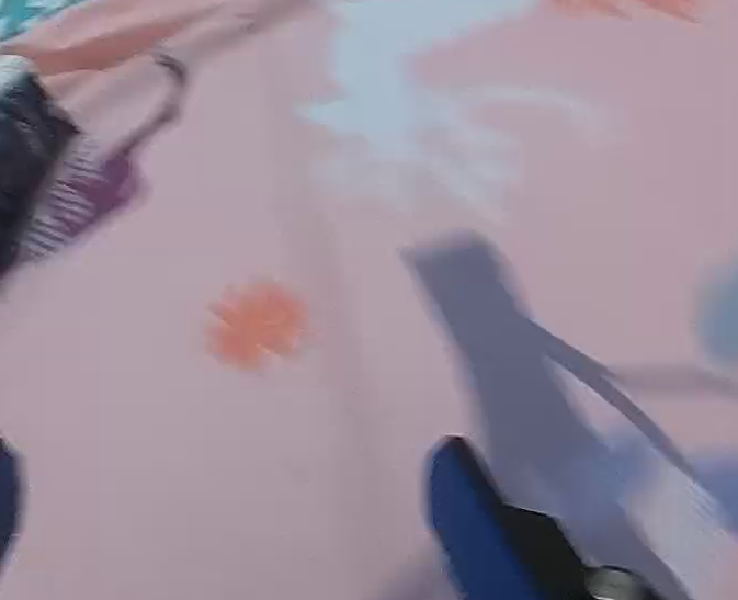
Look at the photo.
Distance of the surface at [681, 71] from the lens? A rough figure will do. ~9 in.
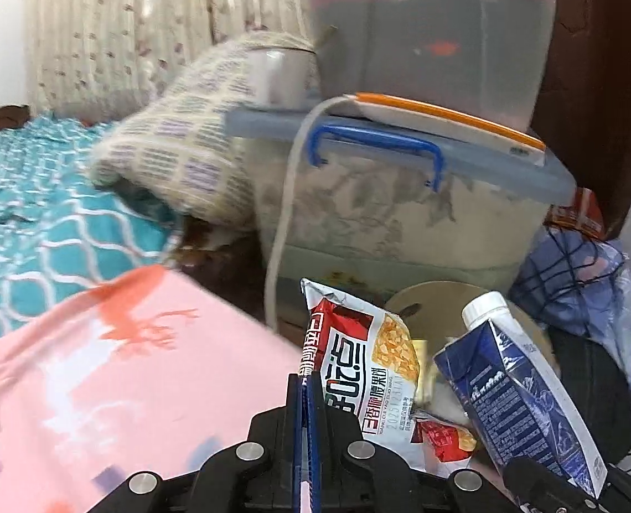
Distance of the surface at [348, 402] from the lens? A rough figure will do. ~5 in.
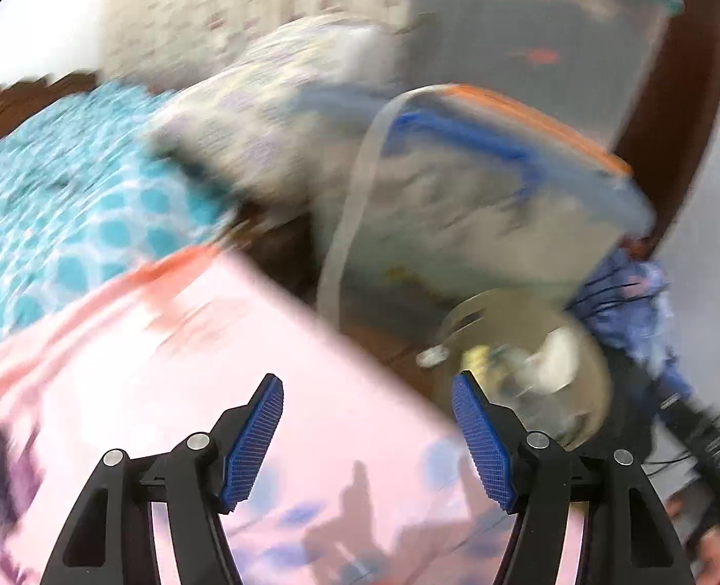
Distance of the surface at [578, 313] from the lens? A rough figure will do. ~21 in.
